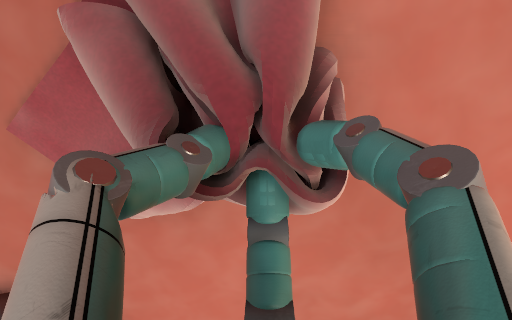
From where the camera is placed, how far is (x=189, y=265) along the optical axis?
0.348 m

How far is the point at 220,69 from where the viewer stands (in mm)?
124

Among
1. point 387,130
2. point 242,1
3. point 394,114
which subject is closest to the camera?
point 387,130

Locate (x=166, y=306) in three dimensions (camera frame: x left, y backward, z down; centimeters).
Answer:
(11.1, -39.2, 18.2)

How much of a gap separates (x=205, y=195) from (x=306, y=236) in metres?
0.219

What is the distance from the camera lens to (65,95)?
236mm

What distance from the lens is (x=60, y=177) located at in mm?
71

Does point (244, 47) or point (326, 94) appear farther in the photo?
point (326, 94)

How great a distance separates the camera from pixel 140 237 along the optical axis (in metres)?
0.325

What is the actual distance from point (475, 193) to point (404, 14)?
0.589 ft

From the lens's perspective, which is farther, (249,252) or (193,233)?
(193,233)

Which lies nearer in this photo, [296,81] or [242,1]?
[296,81]

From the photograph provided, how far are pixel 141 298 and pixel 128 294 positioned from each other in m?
0.016

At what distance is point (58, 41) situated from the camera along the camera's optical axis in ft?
0.717

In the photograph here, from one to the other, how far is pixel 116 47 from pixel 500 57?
0.247 m

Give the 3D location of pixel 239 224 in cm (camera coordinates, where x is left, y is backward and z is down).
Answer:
(1.6, -31.2, 6.4)

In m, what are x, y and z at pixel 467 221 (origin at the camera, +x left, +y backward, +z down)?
(-0.041, -0.061, 0.012)

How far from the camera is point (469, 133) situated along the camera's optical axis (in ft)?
0.824

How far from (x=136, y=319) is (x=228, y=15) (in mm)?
399

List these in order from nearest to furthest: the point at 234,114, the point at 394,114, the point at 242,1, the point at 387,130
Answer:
the point at 387,130, the point at 234,114, the point at 242,1, the point at 394,114

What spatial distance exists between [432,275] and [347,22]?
0.189 meters

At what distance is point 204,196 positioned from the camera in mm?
123

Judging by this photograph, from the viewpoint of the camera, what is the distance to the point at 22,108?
0.788ft
